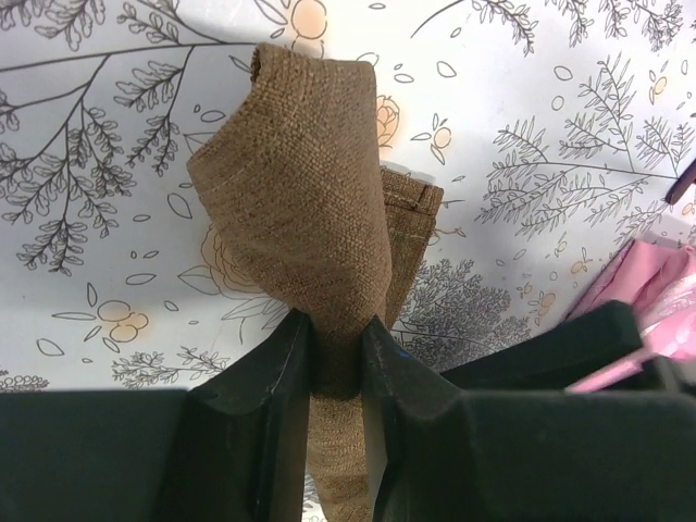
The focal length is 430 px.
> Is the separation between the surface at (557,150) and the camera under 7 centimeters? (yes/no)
No
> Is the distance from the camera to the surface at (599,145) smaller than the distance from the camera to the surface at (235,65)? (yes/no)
No
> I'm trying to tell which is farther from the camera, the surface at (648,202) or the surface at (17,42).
The surface at (648,202)
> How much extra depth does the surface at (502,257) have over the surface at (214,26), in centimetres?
9.8 centimeters
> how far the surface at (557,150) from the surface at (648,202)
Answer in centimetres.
9.6 centimeters
